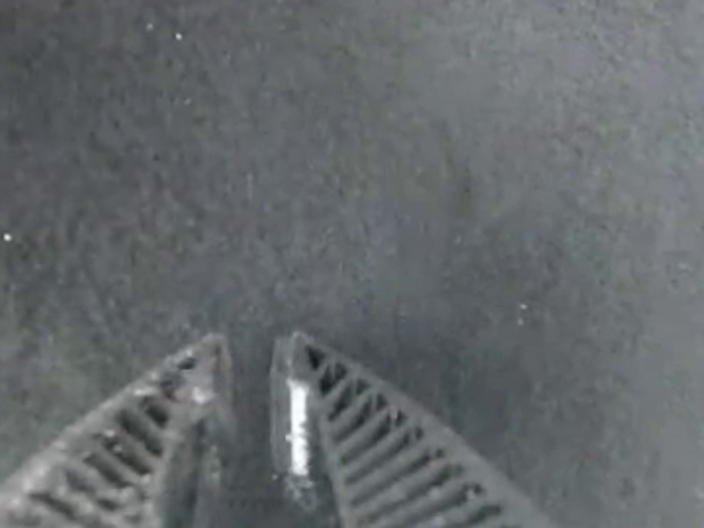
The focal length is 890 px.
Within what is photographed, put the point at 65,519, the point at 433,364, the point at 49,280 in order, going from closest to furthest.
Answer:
the point at 65,519 < the point at 49,280 < the point at 433,364

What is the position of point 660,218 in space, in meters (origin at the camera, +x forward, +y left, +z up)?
(0.198, -0.067, 0.010)

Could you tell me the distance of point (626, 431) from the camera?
0.612 ft

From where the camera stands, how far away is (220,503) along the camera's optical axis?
146 mm

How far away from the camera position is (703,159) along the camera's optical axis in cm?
20.5

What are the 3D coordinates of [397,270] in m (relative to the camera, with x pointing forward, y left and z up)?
(0.171, -0.009, -0.001)

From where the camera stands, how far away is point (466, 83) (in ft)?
0.601

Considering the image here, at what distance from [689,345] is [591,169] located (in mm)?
43

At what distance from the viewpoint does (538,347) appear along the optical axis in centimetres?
18.1

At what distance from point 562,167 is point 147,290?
9.2 centimetres

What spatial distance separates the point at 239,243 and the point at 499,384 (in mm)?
59

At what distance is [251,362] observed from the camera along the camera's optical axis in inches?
6.16

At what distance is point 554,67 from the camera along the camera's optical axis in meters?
0.192

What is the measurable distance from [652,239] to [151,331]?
0.111m

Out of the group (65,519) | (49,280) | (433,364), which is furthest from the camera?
(433,364)

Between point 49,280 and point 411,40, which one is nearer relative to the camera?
point 49,280

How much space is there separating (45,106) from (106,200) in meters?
0.019

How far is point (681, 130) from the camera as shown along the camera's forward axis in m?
0.204

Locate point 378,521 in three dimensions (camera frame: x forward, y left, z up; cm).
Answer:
(9.7, -0.3, -2.8)

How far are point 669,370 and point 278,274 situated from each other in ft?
0.293

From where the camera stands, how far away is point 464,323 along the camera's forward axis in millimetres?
175

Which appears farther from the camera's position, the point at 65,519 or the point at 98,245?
the point at 98,245

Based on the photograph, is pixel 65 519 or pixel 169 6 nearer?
pixel 65 519
